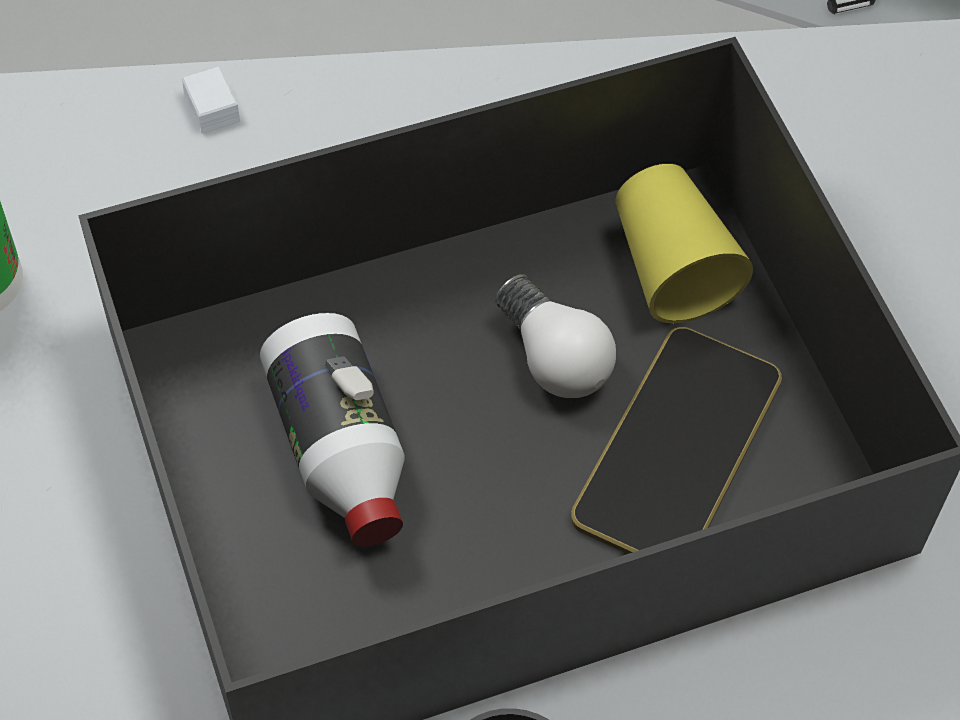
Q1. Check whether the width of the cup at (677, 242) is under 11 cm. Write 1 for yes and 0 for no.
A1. 1

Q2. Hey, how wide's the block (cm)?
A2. 2.8 cm.

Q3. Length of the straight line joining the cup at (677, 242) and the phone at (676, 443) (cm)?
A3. 11.8 cm.

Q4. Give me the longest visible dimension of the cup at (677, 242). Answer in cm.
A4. 9.6 cm.

